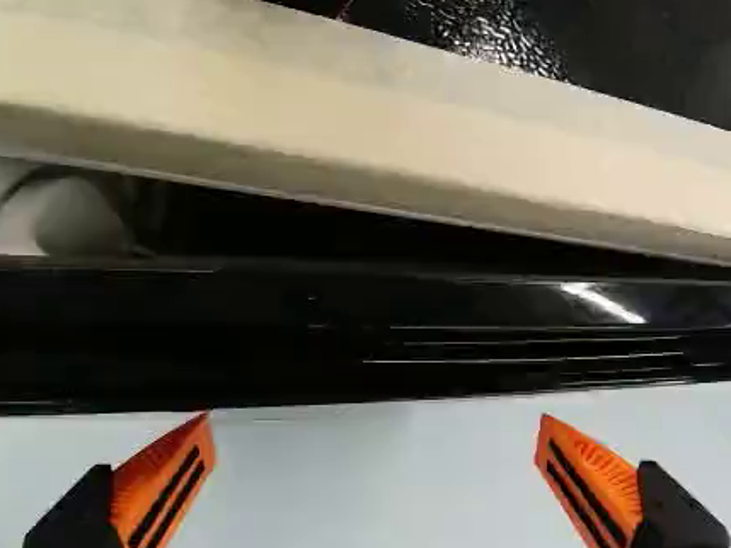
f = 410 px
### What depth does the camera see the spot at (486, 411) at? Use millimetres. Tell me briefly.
About 959 mm.

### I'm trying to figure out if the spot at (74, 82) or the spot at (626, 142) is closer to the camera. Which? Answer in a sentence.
The spot at (74, 82) is nearer.

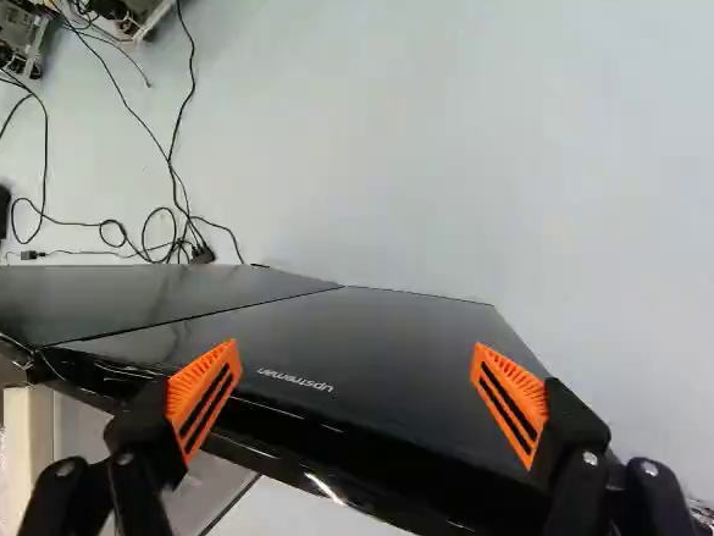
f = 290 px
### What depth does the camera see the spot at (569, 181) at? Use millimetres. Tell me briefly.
About 811 mm.

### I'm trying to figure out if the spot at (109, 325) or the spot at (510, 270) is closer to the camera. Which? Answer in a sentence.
The spot at (109, 325) is nearer.

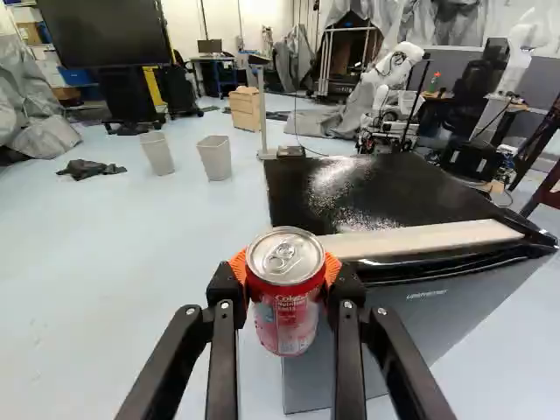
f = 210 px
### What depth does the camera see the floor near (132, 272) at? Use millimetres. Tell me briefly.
About 1260 mm.

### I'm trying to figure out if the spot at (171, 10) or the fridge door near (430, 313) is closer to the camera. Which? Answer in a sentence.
The fridge door near (430, 313) is nearer.

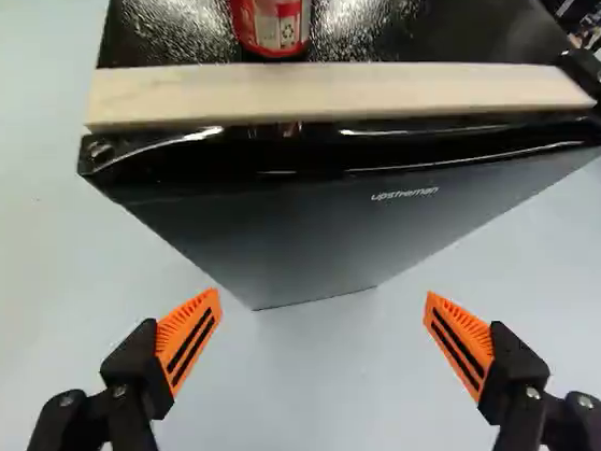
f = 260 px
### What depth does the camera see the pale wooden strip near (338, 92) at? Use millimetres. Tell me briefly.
About 204 mm.

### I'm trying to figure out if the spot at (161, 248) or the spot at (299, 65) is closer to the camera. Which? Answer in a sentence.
The spot at (299, 65) is nearer.

